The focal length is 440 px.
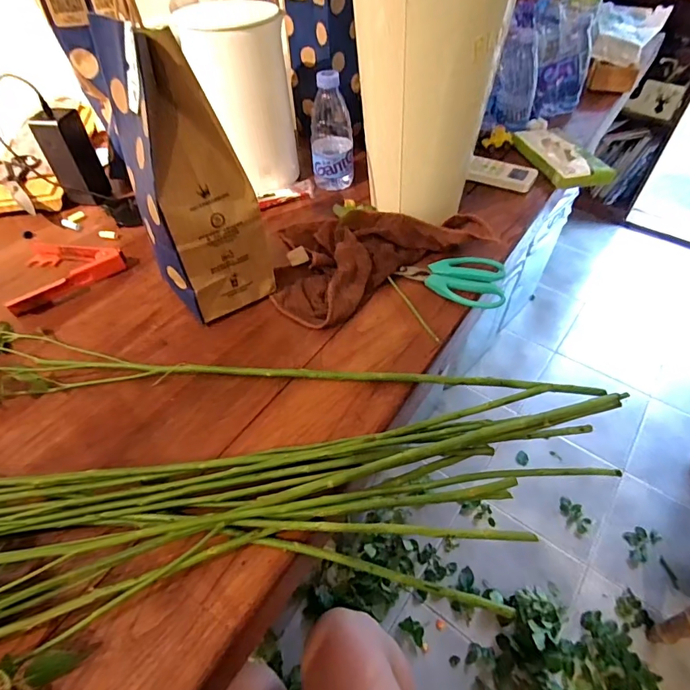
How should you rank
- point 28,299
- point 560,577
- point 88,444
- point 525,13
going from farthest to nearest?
1. point 560,577
2. point 525,13
3. point 28,299
4. point 88,444

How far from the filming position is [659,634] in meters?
0.89

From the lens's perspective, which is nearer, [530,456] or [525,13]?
[525,13]

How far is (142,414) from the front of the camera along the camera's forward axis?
16.92 inches

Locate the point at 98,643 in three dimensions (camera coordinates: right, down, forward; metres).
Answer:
(-0.170, 0.205, 0.302)

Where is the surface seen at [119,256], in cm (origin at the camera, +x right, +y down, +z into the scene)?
(-29.2, -11.5, 56.8)

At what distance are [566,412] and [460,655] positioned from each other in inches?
30.38

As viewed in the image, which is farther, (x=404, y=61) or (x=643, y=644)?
(x=643, y=644)

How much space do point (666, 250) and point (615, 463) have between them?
109.0 cm

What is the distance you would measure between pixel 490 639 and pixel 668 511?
0.56m

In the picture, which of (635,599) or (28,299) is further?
(635,599)

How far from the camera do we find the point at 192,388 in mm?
448

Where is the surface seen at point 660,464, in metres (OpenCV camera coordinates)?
(0.847, 0.320, 1.177)

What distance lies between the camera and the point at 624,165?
1795mm

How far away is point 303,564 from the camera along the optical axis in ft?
1.19

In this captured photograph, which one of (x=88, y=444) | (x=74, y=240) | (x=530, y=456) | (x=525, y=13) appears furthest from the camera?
(x=530, y=456)

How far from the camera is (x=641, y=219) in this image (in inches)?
82.07

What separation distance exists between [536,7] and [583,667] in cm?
126.1

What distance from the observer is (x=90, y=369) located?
0.46 meters

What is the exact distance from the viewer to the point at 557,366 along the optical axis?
1460mm

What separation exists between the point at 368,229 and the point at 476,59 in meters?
0.22

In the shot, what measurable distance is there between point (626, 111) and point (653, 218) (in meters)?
0.61

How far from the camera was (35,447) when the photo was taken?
0.41m
